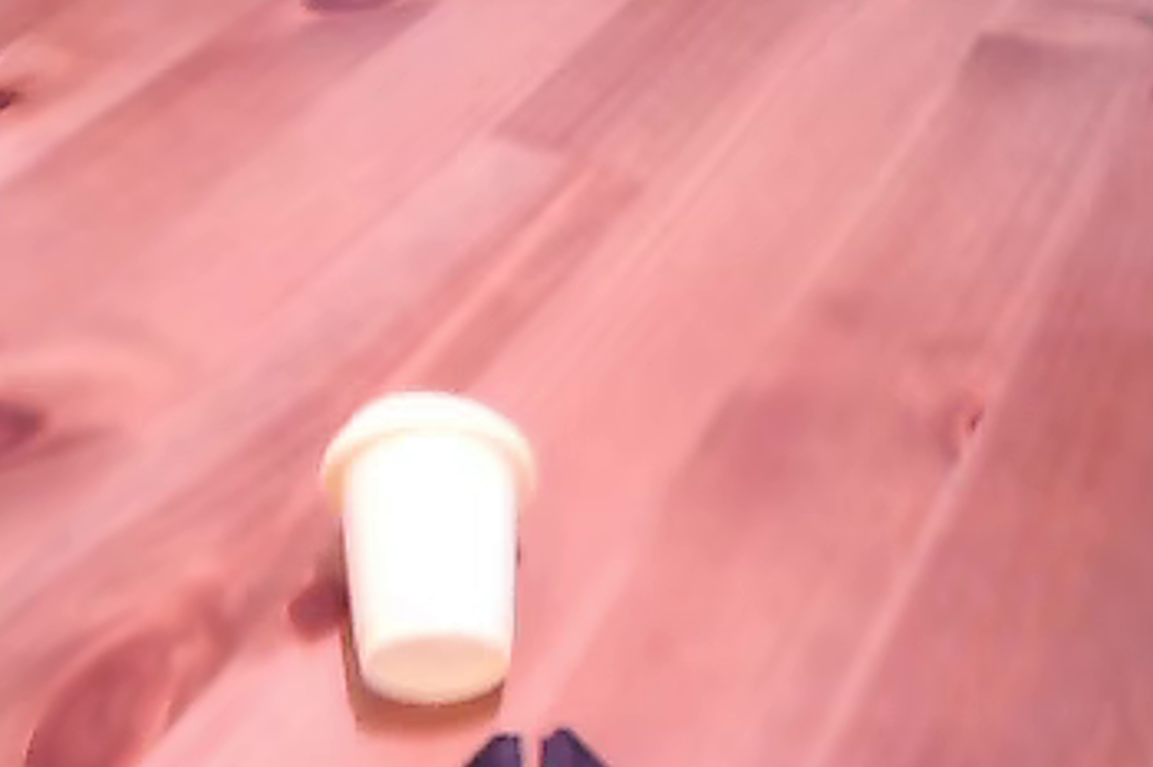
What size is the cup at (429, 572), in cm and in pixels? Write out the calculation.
Actual span: about 5.1 cm
Opposite edges: (429, 393), (429, 702)
Apparent span = 702 - 393 = 309 px
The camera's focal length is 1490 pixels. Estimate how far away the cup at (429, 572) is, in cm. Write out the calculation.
Distance = focal length * actual span / apparent span = 1490 * 5.1 / 309 = 24.6 cm
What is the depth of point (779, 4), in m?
0.418
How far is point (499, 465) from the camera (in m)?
0.250
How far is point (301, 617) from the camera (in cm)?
26.0
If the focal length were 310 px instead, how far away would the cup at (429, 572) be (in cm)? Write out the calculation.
Distance = focal length * actual span / apparent span = 310 * 5.1 / 309 = 5.1 cm
